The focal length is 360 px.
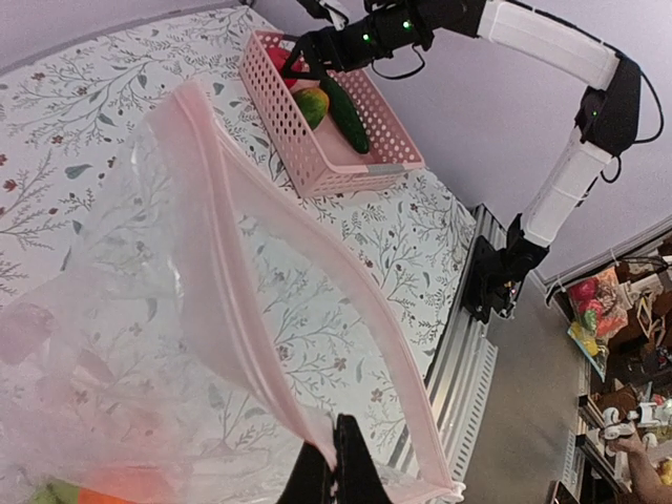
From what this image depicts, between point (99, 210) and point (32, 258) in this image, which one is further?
point (99, 210)

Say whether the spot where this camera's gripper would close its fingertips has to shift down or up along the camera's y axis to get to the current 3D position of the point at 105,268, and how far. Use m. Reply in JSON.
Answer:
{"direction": "up", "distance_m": 0.031}

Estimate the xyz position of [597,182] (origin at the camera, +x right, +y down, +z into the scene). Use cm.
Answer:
(57.1, -14.0, 61.8)

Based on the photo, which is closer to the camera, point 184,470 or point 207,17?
point 184,470

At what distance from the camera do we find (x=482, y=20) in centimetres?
33.1

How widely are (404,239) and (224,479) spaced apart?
1.392ft

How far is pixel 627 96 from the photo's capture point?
0.299 meters

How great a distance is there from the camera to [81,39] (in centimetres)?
38.7

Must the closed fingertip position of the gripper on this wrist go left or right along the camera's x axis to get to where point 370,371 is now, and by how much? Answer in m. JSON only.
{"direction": "right", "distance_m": 0.045}

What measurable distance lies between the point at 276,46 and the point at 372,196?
29.8 centimetres

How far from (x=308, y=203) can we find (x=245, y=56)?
27.1 centimetres

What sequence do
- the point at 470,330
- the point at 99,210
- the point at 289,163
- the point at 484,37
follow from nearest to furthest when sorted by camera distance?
1. the point at 99,210
2. the point at 484,37
3. the point at 289,163
4. the point at 470,330

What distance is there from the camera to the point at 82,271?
292 mm

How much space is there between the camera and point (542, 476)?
19.62 inches

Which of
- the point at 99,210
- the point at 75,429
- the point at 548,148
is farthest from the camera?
the point at 548,148

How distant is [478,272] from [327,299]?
331 millimetres

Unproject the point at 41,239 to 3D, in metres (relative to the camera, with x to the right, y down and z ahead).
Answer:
(-0.286, -0.007, 0.272)

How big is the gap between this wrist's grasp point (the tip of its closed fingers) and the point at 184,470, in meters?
0.259

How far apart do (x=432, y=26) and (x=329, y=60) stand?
0.473 feet

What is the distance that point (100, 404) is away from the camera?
0.249 metres

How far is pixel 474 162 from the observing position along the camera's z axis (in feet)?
2.394

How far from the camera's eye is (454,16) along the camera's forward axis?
13.15 inches

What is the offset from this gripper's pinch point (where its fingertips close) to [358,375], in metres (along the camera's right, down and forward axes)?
(0.030, 0.100, 0.311)

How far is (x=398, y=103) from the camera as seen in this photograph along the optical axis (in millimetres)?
724

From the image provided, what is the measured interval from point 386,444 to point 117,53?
653mm

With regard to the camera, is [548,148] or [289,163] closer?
[289,163]

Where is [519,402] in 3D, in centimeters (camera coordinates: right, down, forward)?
(33.6, 28.1, 54.6)
